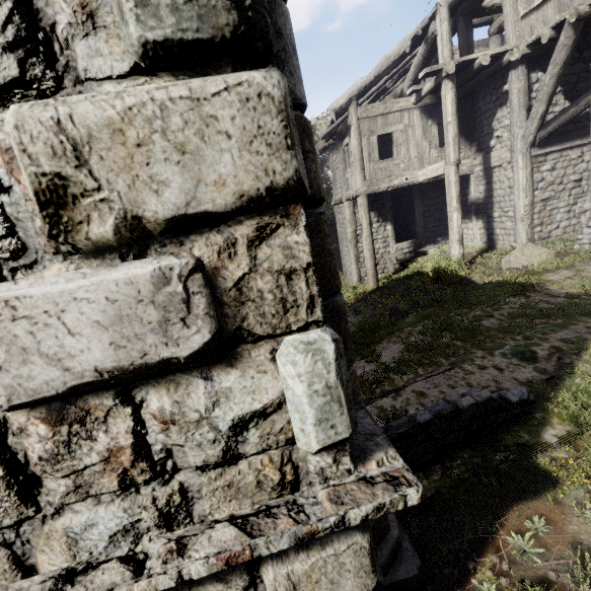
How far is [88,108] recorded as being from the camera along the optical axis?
4.26ft

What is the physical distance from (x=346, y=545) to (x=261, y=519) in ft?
1.95

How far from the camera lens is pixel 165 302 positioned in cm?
147

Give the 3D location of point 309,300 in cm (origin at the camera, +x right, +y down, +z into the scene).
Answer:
(7, 3, 164)

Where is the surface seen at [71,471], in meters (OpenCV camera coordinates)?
(-1.11, 0.88, 1.61)

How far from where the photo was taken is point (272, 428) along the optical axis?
174cm

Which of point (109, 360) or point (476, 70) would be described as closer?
point (109, 360)

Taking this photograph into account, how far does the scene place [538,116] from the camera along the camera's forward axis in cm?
974

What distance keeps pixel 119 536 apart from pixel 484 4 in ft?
57.3

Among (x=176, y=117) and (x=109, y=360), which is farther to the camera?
(x=109, y=360)

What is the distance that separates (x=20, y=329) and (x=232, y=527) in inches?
55.3

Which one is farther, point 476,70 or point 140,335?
point 476,70

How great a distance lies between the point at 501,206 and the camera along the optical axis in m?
11.8

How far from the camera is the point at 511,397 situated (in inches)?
153

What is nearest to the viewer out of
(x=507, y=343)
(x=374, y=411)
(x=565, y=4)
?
(x=374, y=411)

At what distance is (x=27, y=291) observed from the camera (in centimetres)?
138

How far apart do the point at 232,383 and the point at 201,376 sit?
0.16 meters

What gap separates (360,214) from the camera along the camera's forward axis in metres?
13.4

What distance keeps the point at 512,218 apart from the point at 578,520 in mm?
10979

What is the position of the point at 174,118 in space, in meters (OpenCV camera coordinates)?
(-0.49, -0.72, 1.35)

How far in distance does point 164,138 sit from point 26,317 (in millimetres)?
949

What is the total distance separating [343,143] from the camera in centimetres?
1462

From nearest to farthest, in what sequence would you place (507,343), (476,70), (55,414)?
1. (55,414)
2. (507,343)
3. (476,70)
